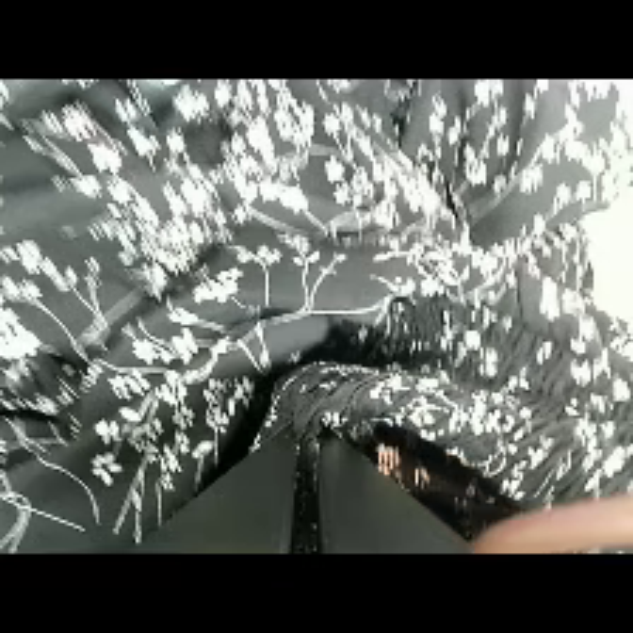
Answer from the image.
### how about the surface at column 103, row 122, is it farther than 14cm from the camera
Yep.

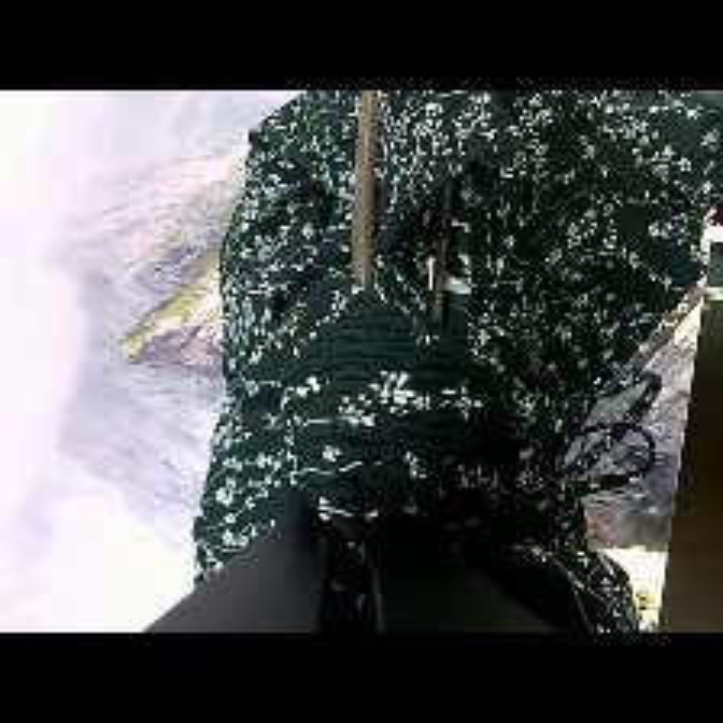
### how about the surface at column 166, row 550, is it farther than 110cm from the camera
Nope.

